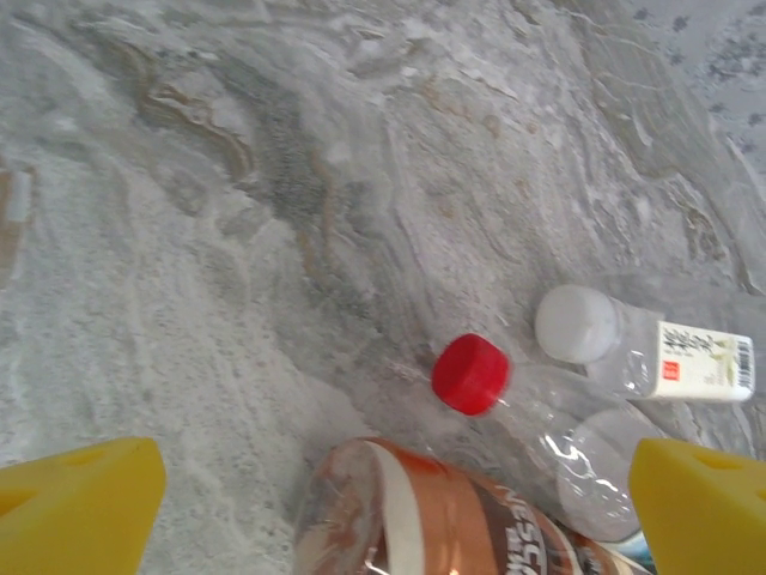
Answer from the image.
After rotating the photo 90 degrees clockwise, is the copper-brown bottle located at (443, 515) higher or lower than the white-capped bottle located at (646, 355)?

higher

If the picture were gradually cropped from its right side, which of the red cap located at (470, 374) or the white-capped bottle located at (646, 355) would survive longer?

the red cap

